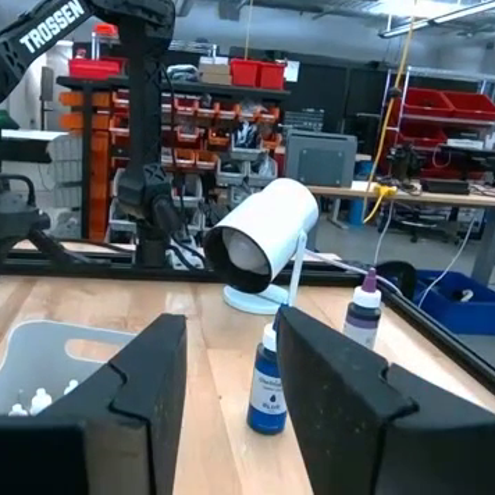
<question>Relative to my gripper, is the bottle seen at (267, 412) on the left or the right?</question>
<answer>right</answer>
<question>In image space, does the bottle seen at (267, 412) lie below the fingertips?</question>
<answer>yes</answer>
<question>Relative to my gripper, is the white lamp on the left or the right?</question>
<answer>right</answer>
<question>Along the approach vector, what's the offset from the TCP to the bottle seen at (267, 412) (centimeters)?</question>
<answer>20.4 cm</answer>
